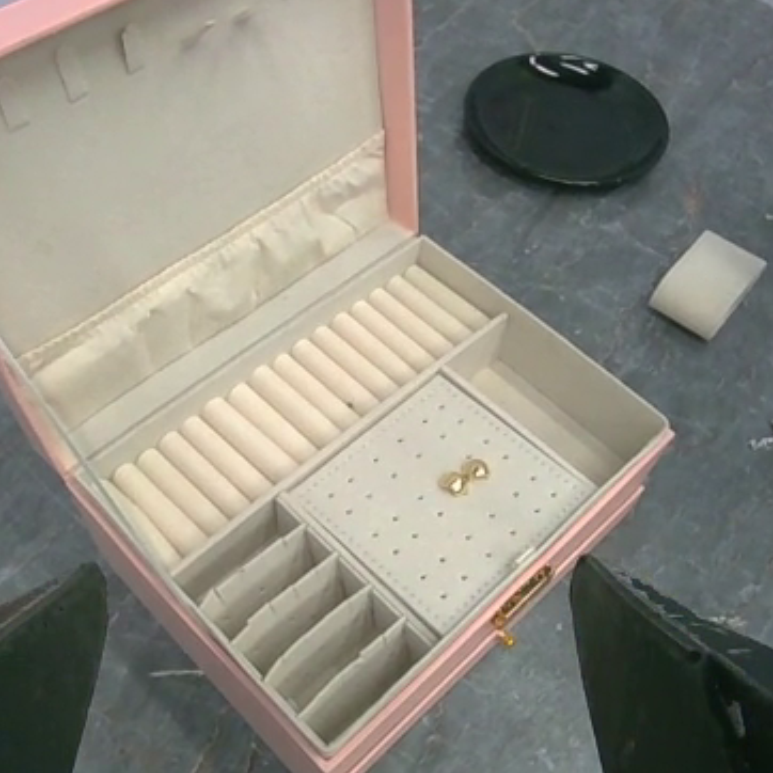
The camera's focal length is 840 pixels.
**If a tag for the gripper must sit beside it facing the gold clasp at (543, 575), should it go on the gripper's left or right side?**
right

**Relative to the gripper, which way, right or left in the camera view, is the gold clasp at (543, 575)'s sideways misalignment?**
right

